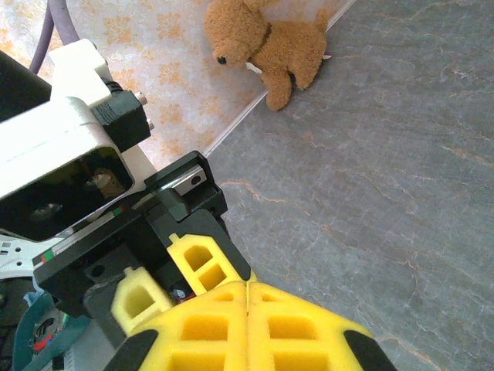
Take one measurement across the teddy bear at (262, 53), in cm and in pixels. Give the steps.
True span ≈ 20.7 cm
Edge pixels: (213, 49), (322, 60)
Span in the image = √((322 − 213)² + (60 − 49)²) = 110 px
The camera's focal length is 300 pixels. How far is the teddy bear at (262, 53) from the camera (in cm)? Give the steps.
Depth = focal length × true span / span in the image = 300 × 20.7 / 110 = 56.5 cm
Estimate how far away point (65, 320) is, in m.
0.69
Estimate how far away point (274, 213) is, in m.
0.54
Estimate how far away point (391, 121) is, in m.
0.47
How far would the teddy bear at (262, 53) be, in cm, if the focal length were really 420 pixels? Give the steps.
Depth = focal length × true span / span in the image = 420 × 20.7 / 110 = 79.0 cm
